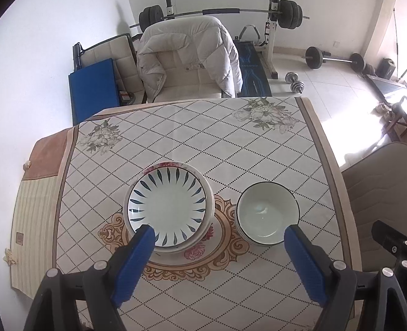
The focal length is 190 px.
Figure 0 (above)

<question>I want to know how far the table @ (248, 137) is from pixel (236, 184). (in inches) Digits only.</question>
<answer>5.5</answer>
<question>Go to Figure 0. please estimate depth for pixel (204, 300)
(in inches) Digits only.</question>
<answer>12.5</answer>
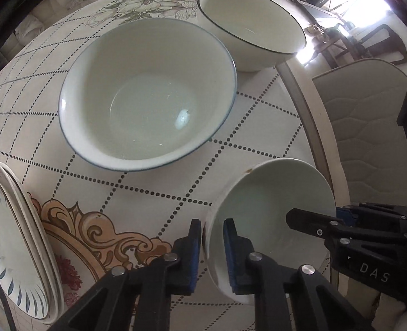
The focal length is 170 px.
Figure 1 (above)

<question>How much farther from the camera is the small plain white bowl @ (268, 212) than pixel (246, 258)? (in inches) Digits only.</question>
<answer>2.9</answer>
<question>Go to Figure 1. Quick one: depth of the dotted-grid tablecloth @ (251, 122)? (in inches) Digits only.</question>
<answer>6.4</answer>
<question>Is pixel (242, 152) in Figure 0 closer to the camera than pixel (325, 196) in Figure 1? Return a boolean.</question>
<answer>False</answer>
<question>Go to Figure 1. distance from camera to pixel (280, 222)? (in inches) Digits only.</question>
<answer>5.8</answer>
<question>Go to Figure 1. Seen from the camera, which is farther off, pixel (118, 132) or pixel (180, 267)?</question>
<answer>pixel (118, 132)</answer>
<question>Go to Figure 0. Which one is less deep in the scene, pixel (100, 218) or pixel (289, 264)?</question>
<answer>pixel (289, 264)</answer>
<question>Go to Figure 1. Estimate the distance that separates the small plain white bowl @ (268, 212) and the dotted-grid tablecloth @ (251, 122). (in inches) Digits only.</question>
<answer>3.5</answer>
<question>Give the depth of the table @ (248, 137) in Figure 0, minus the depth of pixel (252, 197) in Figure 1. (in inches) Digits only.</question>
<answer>13.7</answer>
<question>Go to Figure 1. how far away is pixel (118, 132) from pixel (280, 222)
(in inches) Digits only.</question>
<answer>6.8</answer>
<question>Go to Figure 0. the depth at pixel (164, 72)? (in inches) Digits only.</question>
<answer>38.5</answer>
